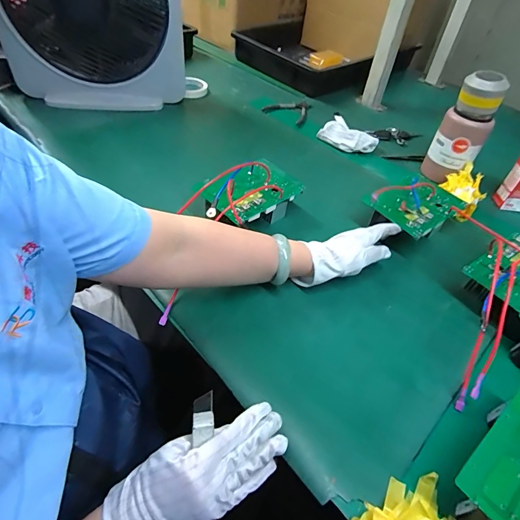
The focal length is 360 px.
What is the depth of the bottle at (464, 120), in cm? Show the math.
Opposite edges: (492, 70), (436, 183)
Physical size parallel to the image plane ≈ 24.8 cm
Apparent size = √((492 - 436)² + (183 - 70)²) = 126 px
Distance from the camera = focal length · physical size / apparent size = 360 · 24.8 / 126 = 70.9 cm
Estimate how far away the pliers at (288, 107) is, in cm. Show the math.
Opposite edges: (263, 107), (304, 123)
Physical size parallel to the image plane ≈ 11.3 cm
Apparent size = √((304 - 263)² + (123 - 107)²) = 44 px
Distance from the camera = focal length · physical size / apparent size = 360 · 11.3 / 44 = 92.5 cm
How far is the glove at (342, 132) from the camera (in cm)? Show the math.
Opposite edges: (325, 124), (371, 152)
Physical size parallel to the image plane ≈ 12.5 cm
Apparent size = √((371 - 325)² + (152 - 124)²) = 54 px
Distance from the camera = focal length · physical size / apparent size = 360 · 12.5 / 54 = 83.3 cm
